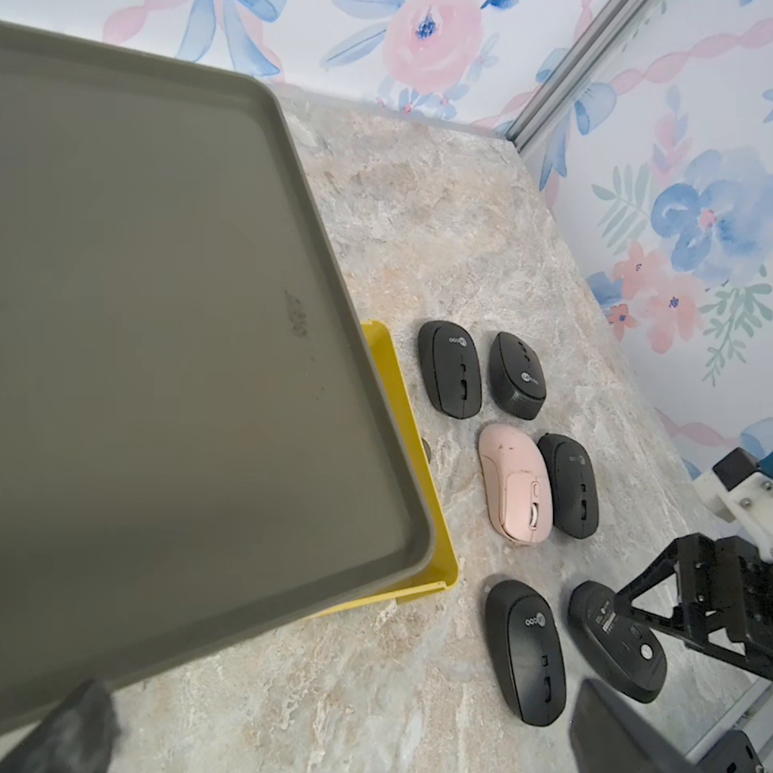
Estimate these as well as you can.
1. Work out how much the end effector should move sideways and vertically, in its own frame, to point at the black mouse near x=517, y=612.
5.2 in right, then 9.3 in down.
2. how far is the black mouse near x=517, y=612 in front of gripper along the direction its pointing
9.2 in.
